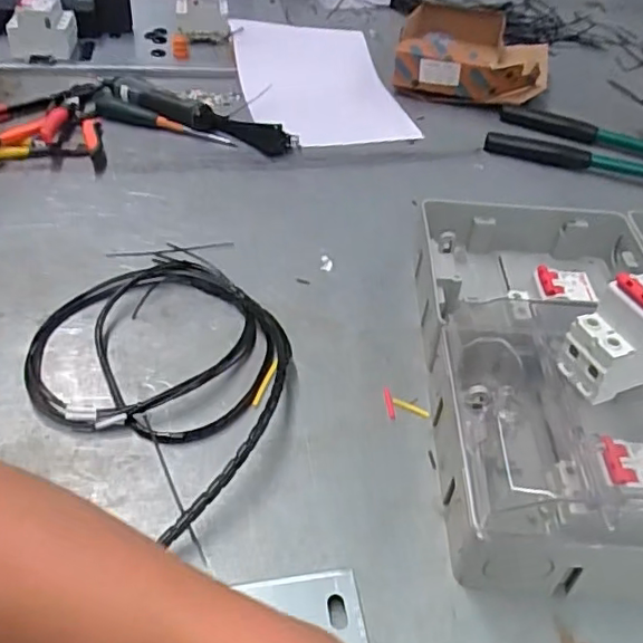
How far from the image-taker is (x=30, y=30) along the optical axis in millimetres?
855

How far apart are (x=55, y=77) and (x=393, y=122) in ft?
1.498

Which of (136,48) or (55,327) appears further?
(136,48)

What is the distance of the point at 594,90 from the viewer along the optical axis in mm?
1016

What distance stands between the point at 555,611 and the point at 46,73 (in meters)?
0.858

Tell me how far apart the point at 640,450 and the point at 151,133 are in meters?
0.639

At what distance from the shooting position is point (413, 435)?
0.500 m

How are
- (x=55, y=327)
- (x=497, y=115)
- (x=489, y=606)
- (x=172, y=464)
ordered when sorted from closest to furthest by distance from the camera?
(x=489, y=606), (x=172, y=464), (x=55, y=327), (x=497, y=115)

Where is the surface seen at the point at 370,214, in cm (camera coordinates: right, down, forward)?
(5.3, -11.7, 71.3)

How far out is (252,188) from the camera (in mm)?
724

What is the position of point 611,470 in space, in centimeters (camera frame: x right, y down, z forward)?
(17.1, 8.8, 39.0)

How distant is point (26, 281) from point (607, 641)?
1.724 feet

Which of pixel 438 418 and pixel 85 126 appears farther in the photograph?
pixel 85 126

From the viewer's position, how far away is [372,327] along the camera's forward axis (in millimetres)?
590

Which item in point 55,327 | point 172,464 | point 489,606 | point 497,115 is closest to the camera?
point 489,606

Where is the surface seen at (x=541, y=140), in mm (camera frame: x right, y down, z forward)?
(288, -237, 847)

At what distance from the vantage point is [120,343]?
544mm

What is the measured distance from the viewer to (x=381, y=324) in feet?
1.943

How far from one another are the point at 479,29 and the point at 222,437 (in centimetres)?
83.4

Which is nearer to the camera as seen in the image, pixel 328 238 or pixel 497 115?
pixel 328 238

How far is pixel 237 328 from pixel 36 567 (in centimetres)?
30.5

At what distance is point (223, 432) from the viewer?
1.598 ft

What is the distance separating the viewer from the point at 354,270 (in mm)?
640
